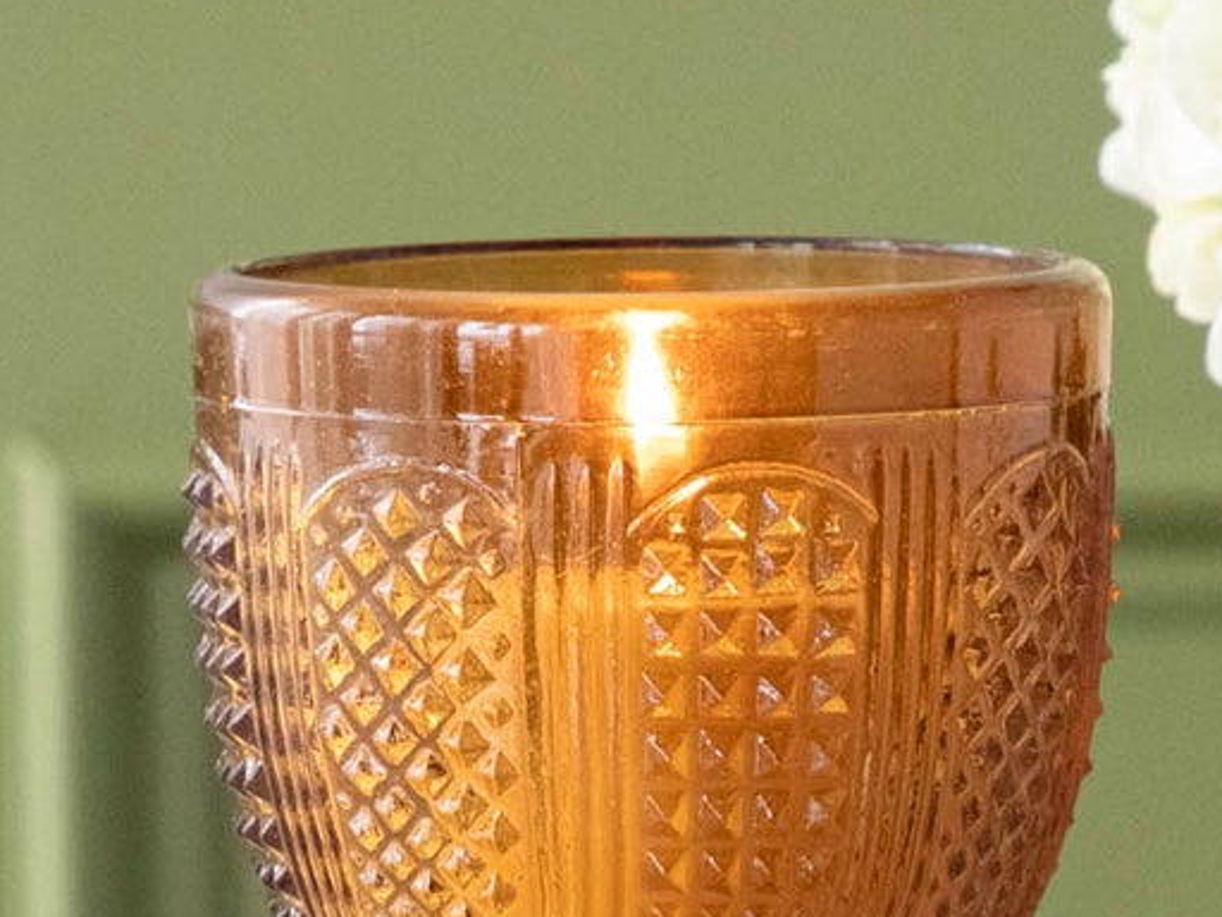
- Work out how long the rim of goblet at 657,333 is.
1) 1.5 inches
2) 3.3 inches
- 2)
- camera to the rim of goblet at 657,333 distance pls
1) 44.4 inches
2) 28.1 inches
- 2)
